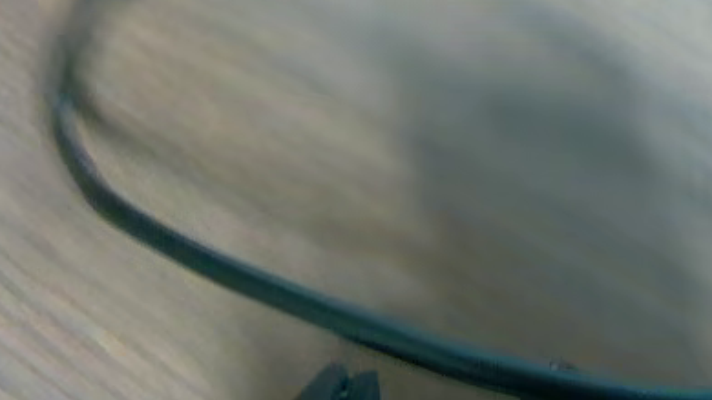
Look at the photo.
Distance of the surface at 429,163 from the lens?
16.6 centimetres, roughly.

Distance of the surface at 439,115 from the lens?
17.4 centimetres, roughly.

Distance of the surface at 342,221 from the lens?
15.8 centimetres, roughly.

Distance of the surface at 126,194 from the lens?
16.1 centimetres, roughly.

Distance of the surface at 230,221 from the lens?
15.8 centimetres, roughly.

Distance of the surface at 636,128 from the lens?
17.3 centimetres, roughly.

